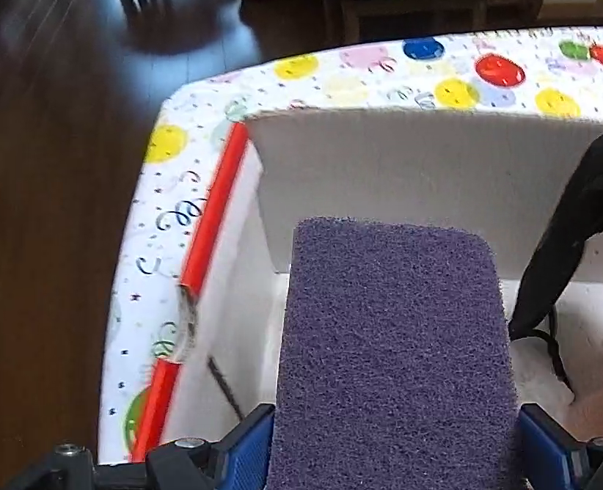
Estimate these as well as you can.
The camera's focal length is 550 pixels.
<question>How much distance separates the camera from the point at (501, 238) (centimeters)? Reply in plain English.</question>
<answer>From the viewpoint of this photo, the point at (501, 238) is 26.9 centimeters away.</answer>
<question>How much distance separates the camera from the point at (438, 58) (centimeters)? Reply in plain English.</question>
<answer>From the viewpoint of this photo, the point at (438, 58) is 45.6 centimeters away.</answer>
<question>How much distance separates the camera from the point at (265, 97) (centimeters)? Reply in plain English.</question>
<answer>From the viewpoint of this photo, the point at (265, 97) is 44.3 centimeters away.</answer>
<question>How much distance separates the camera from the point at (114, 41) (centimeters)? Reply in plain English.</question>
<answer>From the viewpoint of this photo, the point at (114, 41) is 224.3 centimeters away.</answer>
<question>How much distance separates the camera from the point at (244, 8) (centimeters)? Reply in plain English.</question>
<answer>From the viewpoint of this photo, the point at (244, 8) is 226.4 centimeters away.</answer>
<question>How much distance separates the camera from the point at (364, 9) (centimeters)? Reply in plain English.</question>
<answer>From the viewpoint of this photo, the point at (364, 9) is 131.9 centimeters away.</answer>
